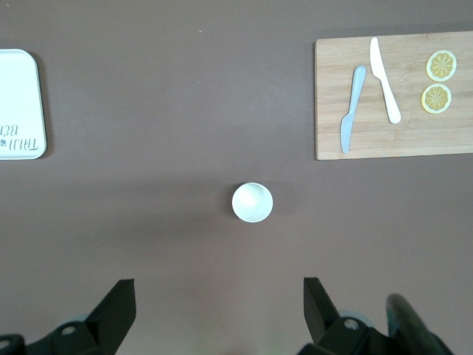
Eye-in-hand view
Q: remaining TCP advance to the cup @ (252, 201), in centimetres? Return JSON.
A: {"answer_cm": 44}
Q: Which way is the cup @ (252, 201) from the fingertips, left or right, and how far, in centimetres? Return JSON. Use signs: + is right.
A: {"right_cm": 4}
